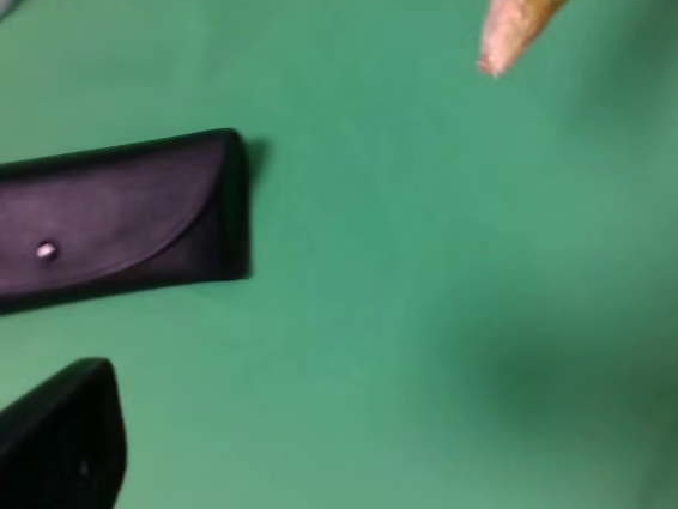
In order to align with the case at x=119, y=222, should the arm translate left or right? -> left
